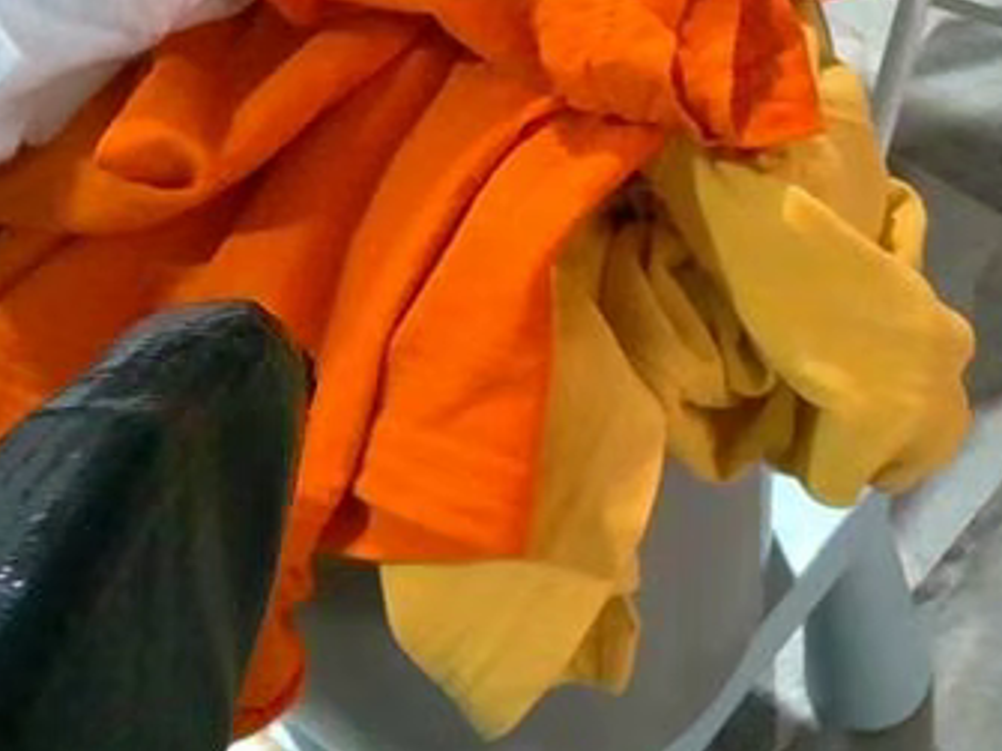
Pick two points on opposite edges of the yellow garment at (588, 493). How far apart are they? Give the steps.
Physical size ~ 17.8 cm
Edges: (408, 651), (920, 205)
Size in the image = sqrt((920 - 408)**2 + (651 - 205)**2) = 679 px
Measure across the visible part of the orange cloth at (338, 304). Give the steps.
Physical size ~ 13.9 cm
Edges: (147, 67), (528, 539)
Size in the image = sqrt((528 - 147)**2 + (539 - 67)**2) = 607 px
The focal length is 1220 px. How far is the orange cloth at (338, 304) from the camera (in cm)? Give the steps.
Depth = focal length * physical size / size in the image = 1220 * 13.9 / 607 = 27.9 cm
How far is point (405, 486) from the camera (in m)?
0.257
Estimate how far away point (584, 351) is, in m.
0.269
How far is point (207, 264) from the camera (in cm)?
28.1
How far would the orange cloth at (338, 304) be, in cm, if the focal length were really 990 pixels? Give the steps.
Depth = focal length * physical size / size in the image = 990 * 13.9 / 607 = 22.7 cm
